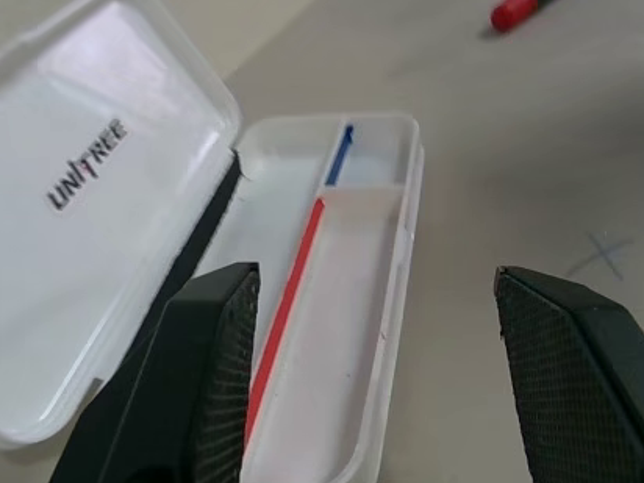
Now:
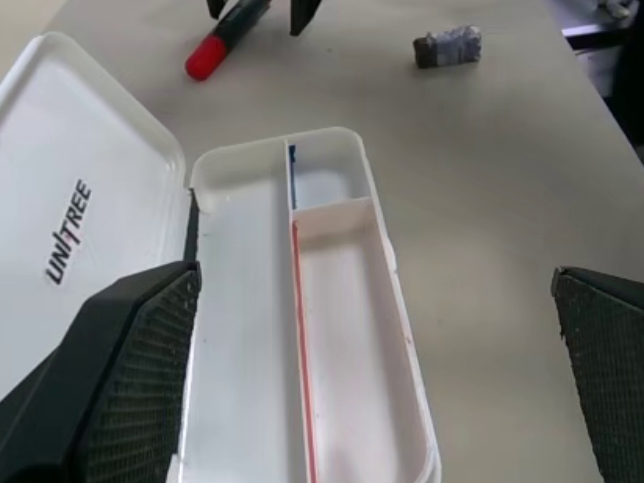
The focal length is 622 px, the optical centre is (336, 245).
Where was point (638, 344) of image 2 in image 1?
on the gripper
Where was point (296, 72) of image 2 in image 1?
[607, 40]
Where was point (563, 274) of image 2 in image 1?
on the gripper
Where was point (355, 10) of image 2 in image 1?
out of view
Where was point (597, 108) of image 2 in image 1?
out of view
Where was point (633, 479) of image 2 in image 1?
on the gripper
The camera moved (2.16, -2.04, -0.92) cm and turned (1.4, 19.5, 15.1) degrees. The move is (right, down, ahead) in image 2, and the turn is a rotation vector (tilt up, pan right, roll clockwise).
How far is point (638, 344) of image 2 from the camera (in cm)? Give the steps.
Same point in image 1: it moves with the camera, so can't triangulate
Depth ≈ 7.6 cm
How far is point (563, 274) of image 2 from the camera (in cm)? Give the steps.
Same point in image 1: it moves with the camera, so can't triangulate
Depth ≈ 10.5 cm
